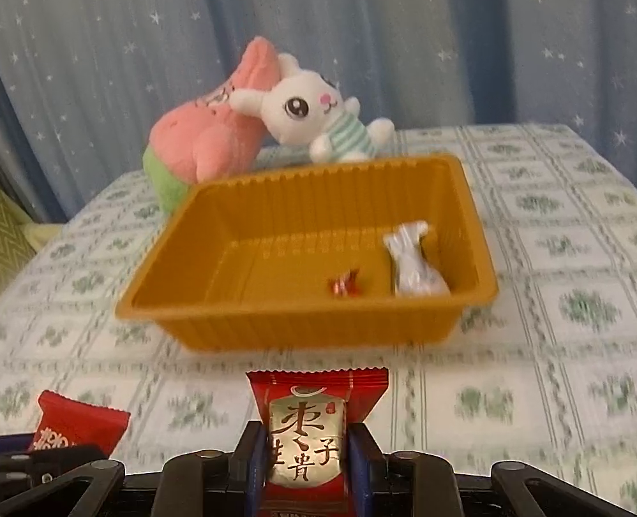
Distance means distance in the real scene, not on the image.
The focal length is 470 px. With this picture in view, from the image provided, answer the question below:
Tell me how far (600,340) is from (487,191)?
0.25m

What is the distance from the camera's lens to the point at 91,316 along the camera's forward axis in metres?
0.45

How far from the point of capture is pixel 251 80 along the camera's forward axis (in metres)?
0.57

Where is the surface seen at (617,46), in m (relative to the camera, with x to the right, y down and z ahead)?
(0.499, -0.376, 0.633)

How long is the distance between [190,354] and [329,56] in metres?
0.64

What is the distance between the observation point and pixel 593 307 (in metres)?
0.34

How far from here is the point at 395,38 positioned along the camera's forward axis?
0.72 m

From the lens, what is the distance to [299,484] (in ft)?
0.38

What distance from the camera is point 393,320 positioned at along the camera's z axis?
0.32 metres

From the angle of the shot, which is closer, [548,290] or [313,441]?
[313,441]

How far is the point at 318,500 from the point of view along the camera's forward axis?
0.12m

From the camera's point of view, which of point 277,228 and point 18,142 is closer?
point 277,228

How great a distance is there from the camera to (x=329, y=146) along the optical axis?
0.57m

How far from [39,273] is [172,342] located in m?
0.30

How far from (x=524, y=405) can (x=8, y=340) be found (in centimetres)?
50.9

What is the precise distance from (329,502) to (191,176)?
481mm

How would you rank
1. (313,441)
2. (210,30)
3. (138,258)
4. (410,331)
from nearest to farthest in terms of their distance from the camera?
(313,441) < (410,331) < (138,258) < (210,30)

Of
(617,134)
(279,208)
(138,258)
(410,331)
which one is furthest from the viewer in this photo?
(617,134)

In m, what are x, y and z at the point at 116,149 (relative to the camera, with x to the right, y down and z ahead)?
(-0.504, -0.287, 1.112)

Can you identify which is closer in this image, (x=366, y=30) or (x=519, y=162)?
(x=519, y=162)

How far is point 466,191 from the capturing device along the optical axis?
1.267ft

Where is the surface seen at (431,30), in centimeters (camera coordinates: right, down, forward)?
(17.1, -35.3, 66.0)

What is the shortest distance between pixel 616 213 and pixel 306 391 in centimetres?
45.0
